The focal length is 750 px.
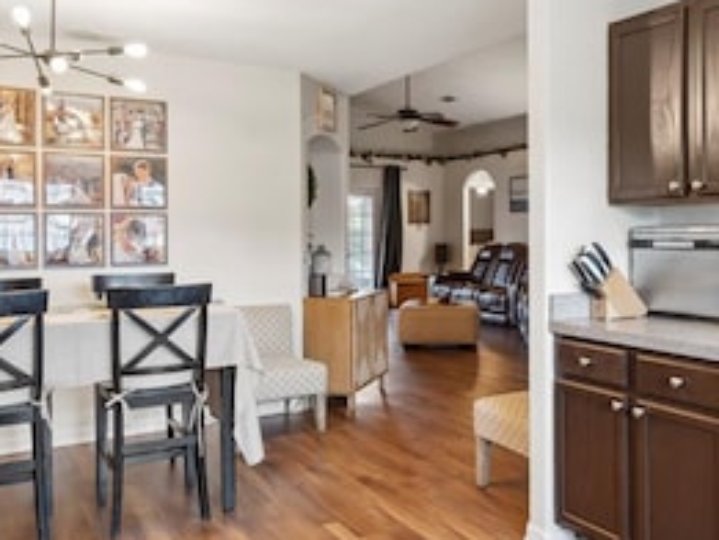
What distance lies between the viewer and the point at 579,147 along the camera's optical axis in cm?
303

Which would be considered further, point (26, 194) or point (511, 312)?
point (511, 312)

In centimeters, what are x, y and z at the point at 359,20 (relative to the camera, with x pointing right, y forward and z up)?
(2, 419, 142)

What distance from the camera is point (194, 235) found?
17.4ft

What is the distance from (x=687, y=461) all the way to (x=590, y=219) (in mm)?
1071

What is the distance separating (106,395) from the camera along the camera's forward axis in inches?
140

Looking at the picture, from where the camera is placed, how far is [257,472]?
4.17 metres

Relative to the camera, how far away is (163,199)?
5171mm

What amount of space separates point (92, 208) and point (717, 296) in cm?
375

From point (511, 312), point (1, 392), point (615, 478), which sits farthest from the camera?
point (511, 312)

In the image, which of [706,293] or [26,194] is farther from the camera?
[26,194]

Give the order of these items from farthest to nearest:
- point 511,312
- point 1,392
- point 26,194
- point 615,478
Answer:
point 511,312 > point 26,194 > point 1,392 > point 615,478

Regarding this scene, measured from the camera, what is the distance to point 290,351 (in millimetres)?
5581

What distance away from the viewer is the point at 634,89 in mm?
2971

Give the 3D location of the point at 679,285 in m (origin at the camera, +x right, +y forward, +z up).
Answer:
(1.31, 2.93, -0.06)

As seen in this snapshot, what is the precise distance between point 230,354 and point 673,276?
2012 mm

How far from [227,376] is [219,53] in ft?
7.80

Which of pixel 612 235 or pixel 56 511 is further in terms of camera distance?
pixel 56 511

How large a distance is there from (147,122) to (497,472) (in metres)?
3.11

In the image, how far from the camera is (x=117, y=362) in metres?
3.45

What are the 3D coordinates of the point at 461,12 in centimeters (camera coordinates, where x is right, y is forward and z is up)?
(57, 397, 141)

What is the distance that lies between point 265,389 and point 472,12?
263 centimetres

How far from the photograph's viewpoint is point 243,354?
366 centimetres
